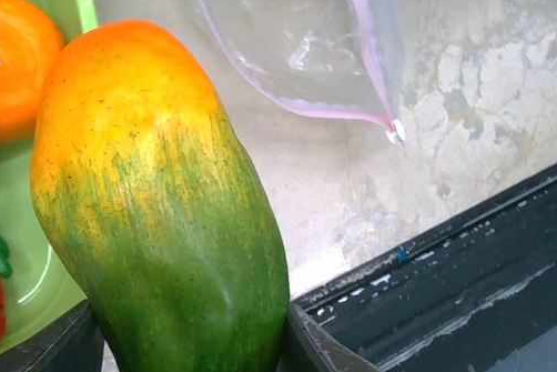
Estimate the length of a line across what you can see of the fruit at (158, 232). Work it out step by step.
Real size ~ 5.4 cm
Endpoints: (72, 276), (260, 182)
Apparent size = sqrt((260 - 72)**2 + (276 - 182)**2) = 210 px
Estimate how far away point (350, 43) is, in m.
0.37
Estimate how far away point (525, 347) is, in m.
0.41
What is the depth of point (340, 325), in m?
0.36
